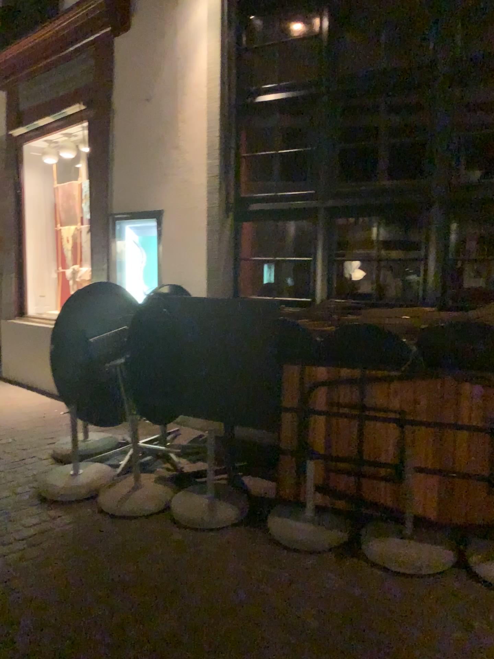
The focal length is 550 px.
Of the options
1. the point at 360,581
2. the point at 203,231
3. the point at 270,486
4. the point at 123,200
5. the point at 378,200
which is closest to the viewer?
the point at 360,581

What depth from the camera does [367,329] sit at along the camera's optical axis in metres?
3.07

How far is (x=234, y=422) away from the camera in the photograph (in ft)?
11.3

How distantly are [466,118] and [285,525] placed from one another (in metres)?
2.80

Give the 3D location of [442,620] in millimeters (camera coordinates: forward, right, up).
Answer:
(2178, 781, -1183)

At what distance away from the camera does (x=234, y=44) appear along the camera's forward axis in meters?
4.23

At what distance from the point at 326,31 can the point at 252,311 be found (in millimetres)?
2242

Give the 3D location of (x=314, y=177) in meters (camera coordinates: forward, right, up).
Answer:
(4.11, 0.51, 1.08)

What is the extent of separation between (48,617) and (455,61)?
12.8 feet

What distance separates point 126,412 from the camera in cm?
371

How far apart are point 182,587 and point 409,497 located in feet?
3.94

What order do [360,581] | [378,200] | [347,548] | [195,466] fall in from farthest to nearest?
[378,200], [195,466], [347,548], [360,581]

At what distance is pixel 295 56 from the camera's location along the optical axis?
4090 mm

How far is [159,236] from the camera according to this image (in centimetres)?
462

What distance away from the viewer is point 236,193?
4402 mm

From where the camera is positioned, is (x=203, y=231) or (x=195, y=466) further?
(x=203, y=231)

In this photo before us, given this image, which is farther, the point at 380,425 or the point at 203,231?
the point at 203,231

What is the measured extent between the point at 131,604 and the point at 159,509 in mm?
798

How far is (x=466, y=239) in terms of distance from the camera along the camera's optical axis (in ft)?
12.1

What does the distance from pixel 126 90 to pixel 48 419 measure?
2.91 metres

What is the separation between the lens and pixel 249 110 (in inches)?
169

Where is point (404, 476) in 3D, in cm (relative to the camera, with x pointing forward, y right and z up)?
(280, 81, -78)
